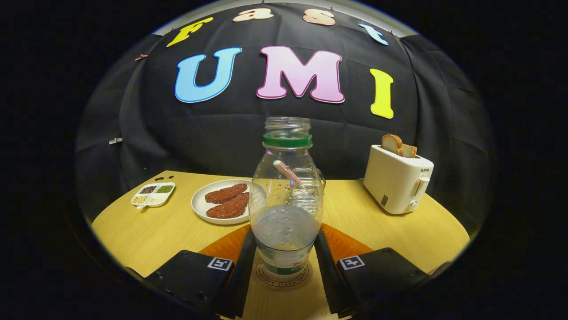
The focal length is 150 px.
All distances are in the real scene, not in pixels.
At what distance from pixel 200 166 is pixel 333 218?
1.889ft

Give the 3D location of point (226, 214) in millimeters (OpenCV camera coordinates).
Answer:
(-140, 128, 294)

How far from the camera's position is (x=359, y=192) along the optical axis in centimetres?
44.7

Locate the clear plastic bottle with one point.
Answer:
(286, 195)

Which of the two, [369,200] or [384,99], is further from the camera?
[384,99]

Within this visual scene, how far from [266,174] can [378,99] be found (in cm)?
73.3

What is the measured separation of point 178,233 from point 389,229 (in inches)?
18.69

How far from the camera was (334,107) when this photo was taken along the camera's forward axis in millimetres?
523

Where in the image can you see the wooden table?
(146, 230)

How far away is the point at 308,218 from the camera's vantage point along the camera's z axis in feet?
0.315

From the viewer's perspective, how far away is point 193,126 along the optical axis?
0.493 meters

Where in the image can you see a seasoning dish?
[153,194]

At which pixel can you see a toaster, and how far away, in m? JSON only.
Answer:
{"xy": [396, 180], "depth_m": 0.277}

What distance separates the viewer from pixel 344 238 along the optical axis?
0.101 metres

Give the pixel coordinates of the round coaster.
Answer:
(284, 280)

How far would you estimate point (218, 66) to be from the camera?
1.345ft

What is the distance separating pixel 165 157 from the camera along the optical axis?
54.1 centimetres

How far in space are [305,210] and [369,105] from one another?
2.208 ft

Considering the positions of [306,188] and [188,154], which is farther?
[188,154]

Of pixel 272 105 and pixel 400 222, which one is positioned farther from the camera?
pixel 272 105

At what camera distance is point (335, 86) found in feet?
1.609

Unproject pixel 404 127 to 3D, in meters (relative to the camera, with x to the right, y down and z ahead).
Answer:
(0.664, -0.248, 0.596)
